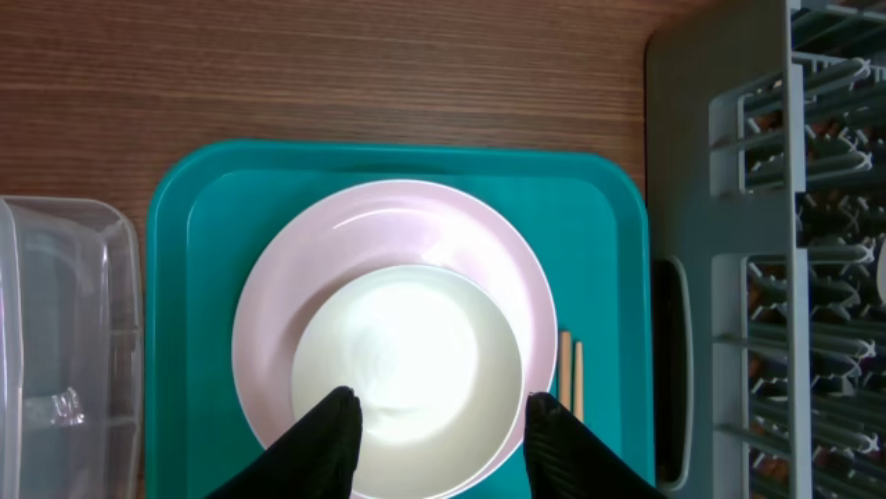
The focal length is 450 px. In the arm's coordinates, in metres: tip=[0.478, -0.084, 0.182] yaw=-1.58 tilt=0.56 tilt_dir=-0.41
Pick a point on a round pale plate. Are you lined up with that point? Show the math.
Round pale plate: at (392, 222)
Spot straight below the gripper: (369, 323)
Error right in the image ≈ 0.011 m
Error up in the image ≈ 0.059 m
Image right, in the arm's axes = (cos(yaw), sin(yaw)) = (cos(-1.58), sin(-1.58)) = (-0.009, -1.000)
Image up, in the arm's axes = (-sin(yaw), cos(yaw)) = (1.000, -0.009)
Move = error right · image right + error up · image up = 0.011 · (-0.009, -1.000) + 0.059 · (1.000, -0.009) = (0.059, -0.012) m
Target = tip + move = (0.478, -0.084) + (0.059, -0.012) = (0.537, -0.096) m
Distance to move = √(0.059² + (-0.012)²) = 0.060 m
Lined up (within 0.02 m)? 0.060 ≥ 0.02, so no
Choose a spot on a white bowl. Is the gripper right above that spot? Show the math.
White bowl: at (410, 340)
Spot straight below the gripper: (369, 323)
Error right in the image ≈ 0.024 m
Error up in the image ≈ -0.011 m
Image right, in the arm's axes = (cos(yaw), sin(yaw)) = (cos(-1.58), sin(-1.58)) = (-0.009, -1.000)
Image up, in the arm's axes = (-sin(yaw), cos(yaw)) = (1.000, -0.009)
Move = error right · image right + error up · image up = 0.024 · (-0.009, -1.000) + (-0.011) · (1.000, -0.009) = (-0.011, -0.024) m
Target = tip + move = (0.478, -0.084) + (-0.011, -0.024) = (0.467, -0.108) m
Distance to move = √((-0.011)² + (-0.024)²) = 0.026 m
Lined up (within 0.02 m)? 0.026 ≥ 0.02, so no
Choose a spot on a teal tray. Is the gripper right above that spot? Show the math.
Teal tray: at (244, 185)
Spot straight below the gripper: (369, 323)
Error right in the image ≈ -0.074 m
Error up in the image ≈ 0.079 m
Image right, in the arm's axes = (cos(yaw), sin(yaw)) = (cos(-1.58), sin(-1.58)) = (-0.009, -1.000)
Image up, in the arm's axes = (-sin(yaw), cos(yaw)) = (1.000, -0.009)
Move = error right · image right + error up · image up = -0.074 · (-0.009, -1.000) + 0.079 · (1.000, -0.009) = (0.080, 0.073) m
Target = tip + move = (0.478, -0.084) + (0.080, 0.073) = (0.558, -0.011) m
Distance to move = √(0.080² + 0.073²) = 0.108 m
Lined up (within 0.02 m)? 0.108 ≥ 0.02, so no
